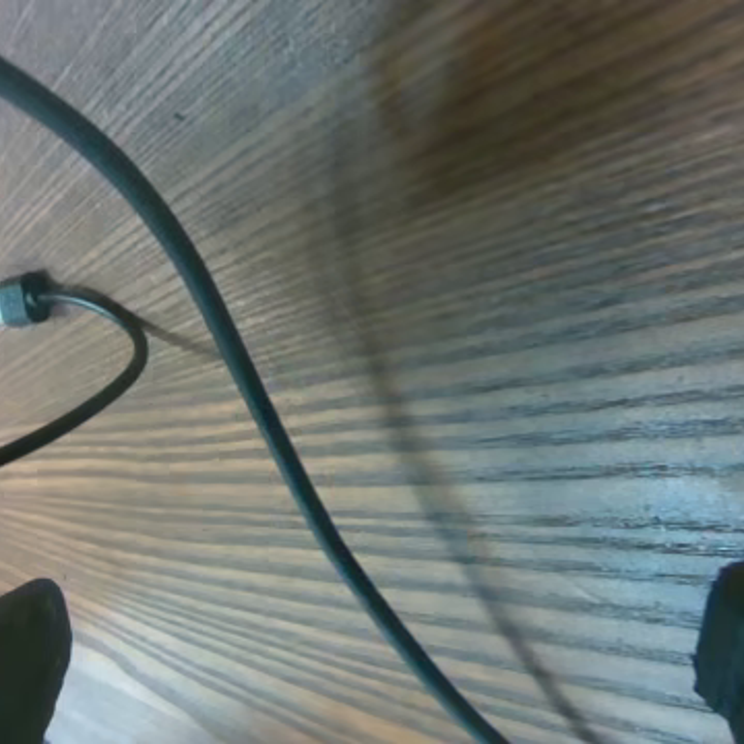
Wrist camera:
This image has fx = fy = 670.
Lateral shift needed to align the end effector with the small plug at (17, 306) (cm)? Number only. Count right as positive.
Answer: -11.4
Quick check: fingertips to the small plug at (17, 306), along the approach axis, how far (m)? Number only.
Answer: 0.117
